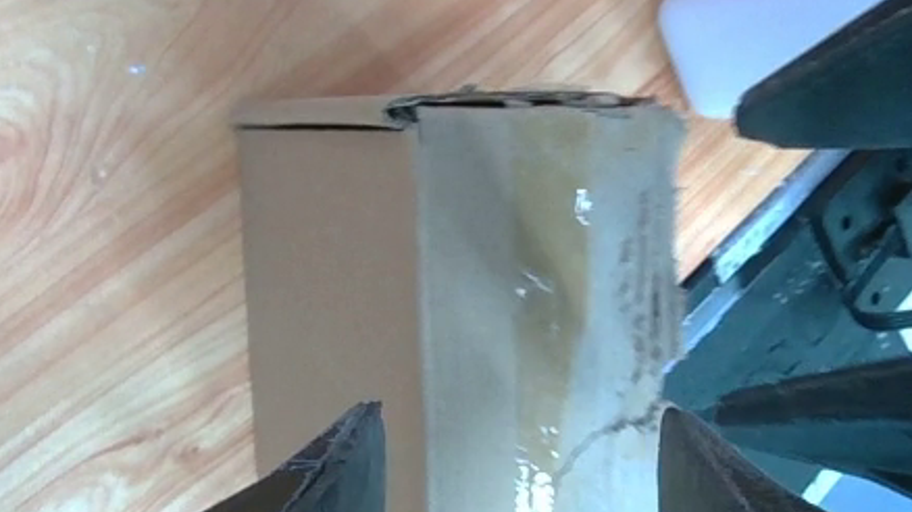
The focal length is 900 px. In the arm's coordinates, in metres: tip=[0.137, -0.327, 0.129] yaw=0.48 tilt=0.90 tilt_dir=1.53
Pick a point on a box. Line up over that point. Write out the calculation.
Box: pixel (459, 279)
Going straight down, the gripper lands at: (458, 398)
Error right in the picture ≈ -0.001 m
Error up in the picture ≈ 0.023 m
Picture right, in the arm's axes = (cos(yaw), sin(yaw)) = (cos(0.48), sin(0.48)) = (0.887, 0.462)
Picture up, in the arm's axes = (-sin(yaw), cos(yaw)) = (-0.462, 0.887)
Move = error right · picture right + error up · picture up = -0.001 · (0.887, 0.462) + 0.023 · (-0.462, 0.887) = (-0.012, 0.020) m
New position = tip + move = (0.137, -0.327) + (-0.012, 0.020) = (0.125, -0.307) m
Length of the move = √((-0.012)² + 0.020²) = 0.023 m
Lined up before moving (within 0.02 m)? 0.023 ≥ 0.02, so no
